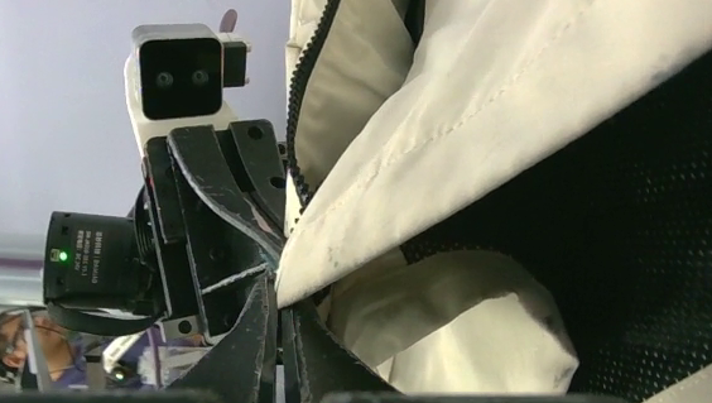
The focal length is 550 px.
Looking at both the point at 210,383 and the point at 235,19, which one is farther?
the point at 235,19

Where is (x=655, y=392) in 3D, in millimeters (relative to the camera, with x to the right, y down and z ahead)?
(78, 50, 151)

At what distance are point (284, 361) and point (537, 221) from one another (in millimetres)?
137

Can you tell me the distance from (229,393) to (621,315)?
0.129 metres

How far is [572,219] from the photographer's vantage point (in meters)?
0.187

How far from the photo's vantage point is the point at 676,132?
0.508 feet

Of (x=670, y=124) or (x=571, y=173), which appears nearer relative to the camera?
(x=670, y=124)

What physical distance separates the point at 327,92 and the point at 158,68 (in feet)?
0.294

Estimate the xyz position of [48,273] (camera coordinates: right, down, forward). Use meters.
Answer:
(-0.168, 0.039, 0.278)

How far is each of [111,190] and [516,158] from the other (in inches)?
30.82

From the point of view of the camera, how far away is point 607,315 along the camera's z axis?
0.168 m

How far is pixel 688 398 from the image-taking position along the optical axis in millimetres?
141

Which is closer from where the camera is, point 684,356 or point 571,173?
point 684,356

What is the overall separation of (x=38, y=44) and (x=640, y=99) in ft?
2.485

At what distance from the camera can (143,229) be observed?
0.981ft

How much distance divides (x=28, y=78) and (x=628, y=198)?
0.778 meters

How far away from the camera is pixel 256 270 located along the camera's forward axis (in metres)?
0.207

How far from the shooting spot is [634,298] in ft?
0.525

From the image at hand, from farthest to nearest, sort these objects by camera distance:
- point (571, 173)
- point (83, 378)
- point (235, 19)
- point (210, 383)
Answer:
point (83, 378) → point (235, 19) → point (571, 173) → point (210, 383)

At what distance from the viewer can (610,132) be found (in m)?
0.176

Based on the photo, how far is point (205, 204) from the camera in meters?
0.240

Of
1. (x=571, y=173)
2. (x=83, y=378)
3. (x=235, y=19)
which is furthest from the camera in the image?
(x=83, y=378)

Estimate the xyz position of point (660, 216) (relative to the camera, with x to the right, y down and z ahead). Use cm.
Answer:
(8.0, 0.4, 15.5)
